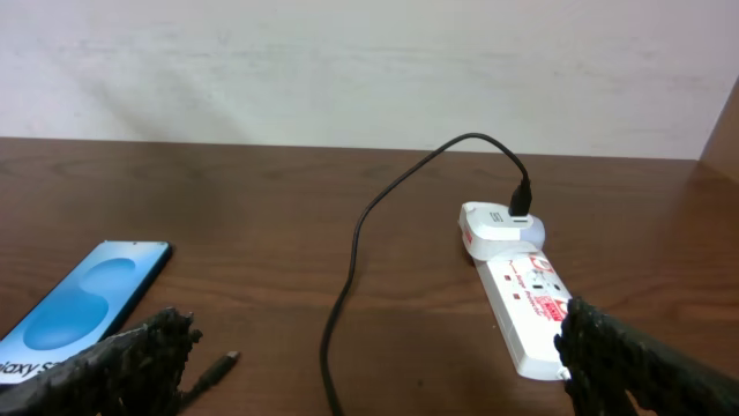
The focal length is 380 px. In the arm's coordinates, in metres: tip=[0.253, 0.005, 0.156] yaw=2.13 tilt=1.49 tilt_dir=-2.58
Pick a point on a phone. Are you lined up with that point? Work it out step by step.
Phone: at (81, 313)
Where the gripper would land if it went straight down: below the picture
Error right in the picture ≈ -0.232 m
Error up in the picture ≈ 0.153 m
Picture right, in the arm's axes = (cos(yaw), sin(yaw)) = (cos(2.13), sin(2.13)) = (-0.531, 0.848)
Picture up, in the arm's axes = (-sin(yaw), cos(yaw)) = (-0.848, -0.531)
Move = error right × picture right + error up × picture up = -0.232 × (-0.531, 0.848) + 0.153 × (-0.848, -0.531) = (-0.007, -0.278) m
New position = tip + move = (0.253, 0.005) + (-0.007, -0.278) = (0.246, -0.273) m
Distance to move = √((-0.007)² + (-0.278)²) = 0.278 m
Lined up (within 0.02 m)? 0.278 ≥ 0.02, so no
